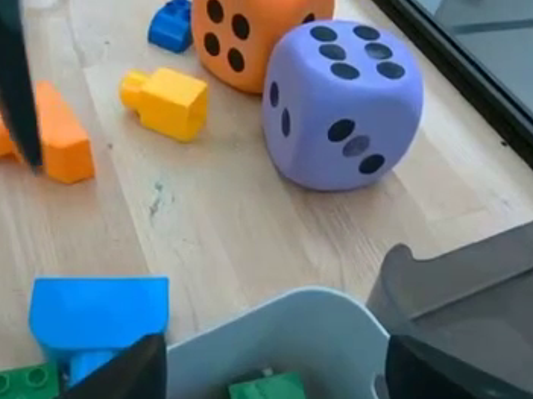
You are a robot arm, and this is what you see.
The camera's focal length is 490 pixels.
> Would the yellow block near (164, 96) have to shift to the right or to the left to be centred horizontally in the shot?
right
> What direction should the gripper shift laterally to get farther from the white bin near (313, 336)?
left
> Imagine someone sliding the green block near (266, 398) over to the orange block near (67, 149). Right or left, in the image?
left
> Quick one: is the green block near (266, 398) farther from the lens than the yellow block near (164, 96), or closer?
closer
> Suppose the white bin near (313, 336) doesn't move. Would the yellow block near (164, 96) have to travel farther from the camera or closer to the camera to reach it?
closer
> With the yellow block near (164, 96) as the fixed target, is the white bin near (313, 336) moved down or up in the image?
up
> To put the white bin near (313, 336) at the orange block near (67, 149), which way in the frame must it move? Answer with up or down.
up
